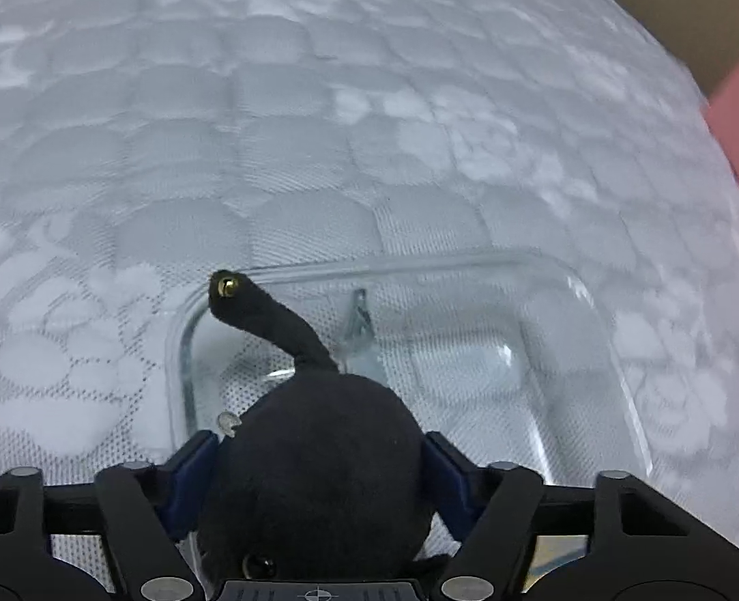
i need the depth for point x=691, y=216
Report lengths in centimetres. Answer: 40.4 cm
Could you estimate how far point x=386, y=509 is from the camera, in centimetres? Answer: 13.0 cm
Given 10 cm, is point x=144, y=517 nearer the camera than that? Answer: yes
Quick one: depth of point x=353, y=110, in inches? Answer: 13.4 in
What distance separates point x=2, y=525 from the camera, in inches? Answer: 2.8 in
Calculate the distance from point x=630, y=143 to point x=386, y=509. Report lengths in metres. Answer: 0.441 m
